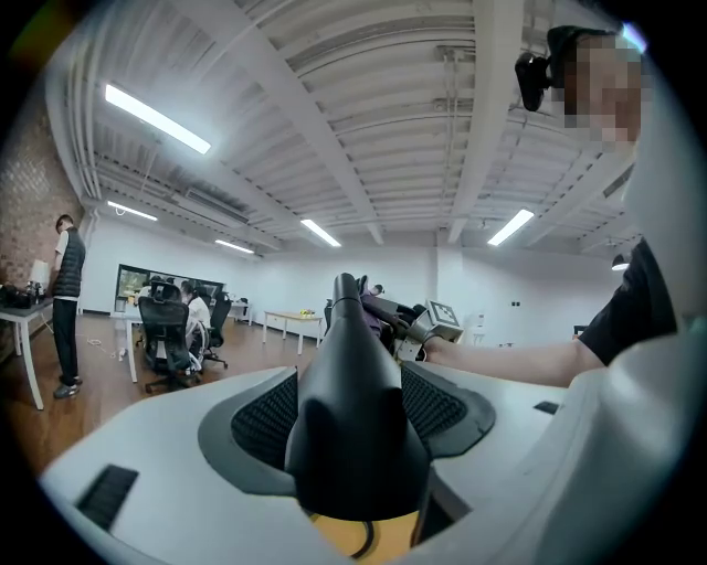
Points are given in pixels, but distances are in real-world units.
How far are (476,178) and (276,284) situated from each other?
490.4 cm

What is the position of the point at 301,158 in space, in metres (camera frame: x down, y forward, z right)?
(-1.571, 1.861, -0.663)

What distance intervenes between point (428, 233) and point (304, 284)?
3.266 m

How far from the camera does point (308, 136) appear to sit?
128.3 cm

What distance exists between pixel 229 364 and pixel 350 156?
3.334m

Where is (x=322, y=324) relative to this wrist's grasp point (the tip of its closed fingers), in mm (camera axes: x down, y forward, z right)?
(1089, 3843, -735)

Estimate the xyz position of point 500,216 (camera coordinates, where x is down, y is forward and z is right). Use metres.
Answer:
(-1.119, 2.338, 2.708)

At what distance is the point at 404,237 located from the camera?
363.4 cm

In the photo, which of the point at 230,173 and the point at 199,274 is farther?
the point at 199,274

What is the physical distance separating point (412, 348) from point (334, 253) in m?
4.011

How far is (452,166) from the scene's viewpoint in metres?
1.701

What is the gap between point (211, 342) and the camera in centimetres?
174.5

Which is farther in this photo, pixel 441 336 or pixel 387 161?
pixel 387 161

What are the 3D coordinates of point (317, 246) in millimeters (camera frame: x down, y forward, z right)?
(-839, 4326, -906)

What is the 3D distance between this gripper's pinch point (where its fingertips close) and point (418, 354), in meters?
0.173

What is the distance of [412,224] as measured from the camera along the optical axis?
10.910 ft

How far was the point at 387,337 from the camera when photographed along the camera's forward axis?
11.37 inches

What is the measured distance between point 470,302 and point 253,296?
576.6cm

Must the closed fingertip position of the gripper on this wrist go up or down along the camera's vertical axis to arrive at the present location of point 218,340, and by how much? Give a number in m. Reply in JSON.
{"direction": "down", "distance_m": 0.789}

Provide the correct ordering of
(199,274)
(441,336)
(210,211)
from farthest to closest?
(199,274) > (210,211) > (441,336)

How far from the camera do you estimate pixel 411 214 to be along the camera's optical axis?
296.8cm

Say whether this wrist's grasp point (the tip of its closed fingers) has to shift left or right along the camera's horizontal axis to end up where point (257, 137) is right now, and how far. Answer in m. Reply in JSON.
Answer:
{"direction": "left", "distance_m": 1.117}

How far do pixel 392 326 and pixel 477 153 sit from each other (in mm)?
1945

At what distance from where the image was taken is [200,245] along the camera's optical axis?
357.0 centimetres

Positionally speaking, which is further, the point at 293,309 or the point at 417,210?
the point at 293,309

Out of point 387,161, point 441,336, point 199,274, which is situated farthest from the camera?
point 199,274

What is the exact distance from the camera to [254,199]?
2407mm
